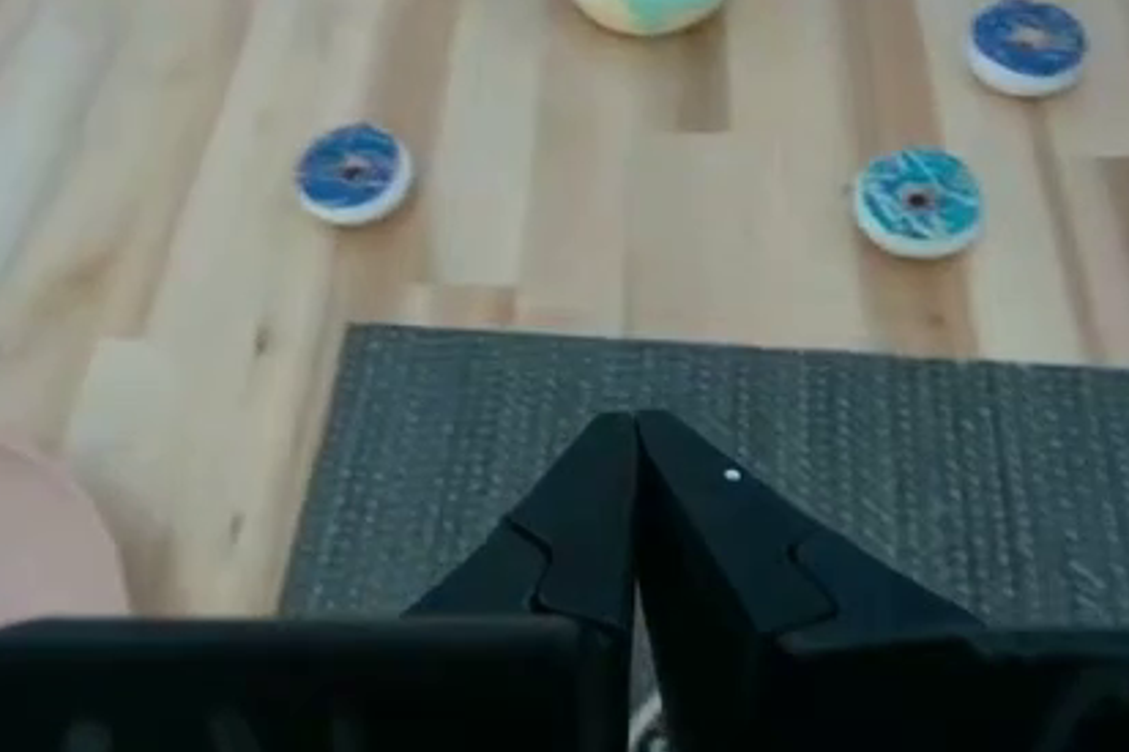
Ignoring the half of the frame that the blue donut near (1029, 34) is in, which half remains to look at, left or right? Left
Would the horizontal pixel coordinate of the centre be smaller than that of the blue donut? Yes
